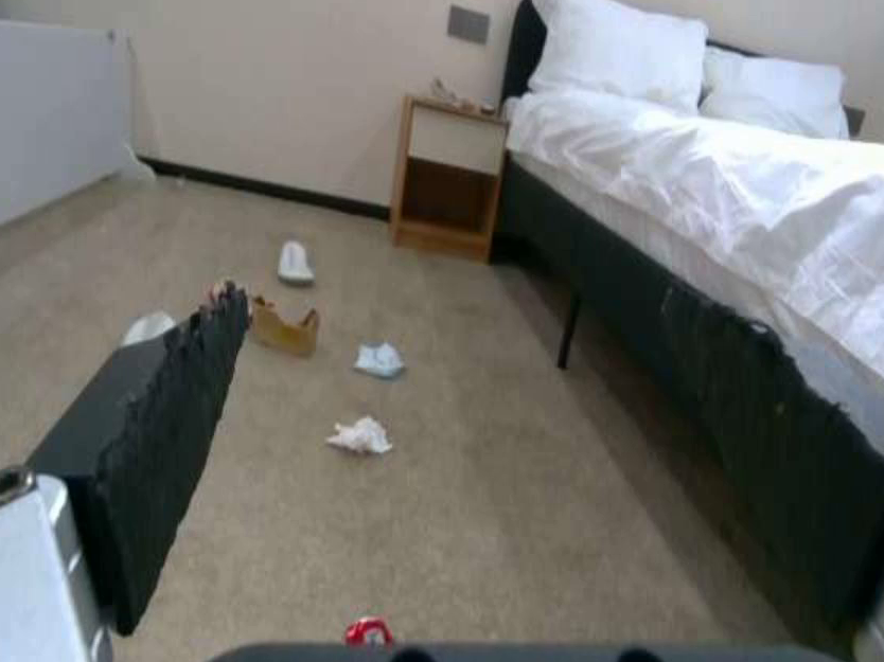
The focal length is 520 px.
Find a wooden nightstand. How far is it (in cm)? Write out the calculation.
Position in the image: (451, 150)
Opposite edges: (395, 170), (499, 185)
Apparent span = sqrt((499 - 395)**2 + (185 - 170)**2) = 105 px
True span ~ 42.3 cm
Distance from the camera = focal length * true span / apparent span = 520 * 42.3 / 105 = 209.5 cm
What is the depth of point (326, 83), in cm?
220.5
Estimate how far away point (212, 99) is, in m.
2.170
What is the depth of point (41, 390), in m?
0.920
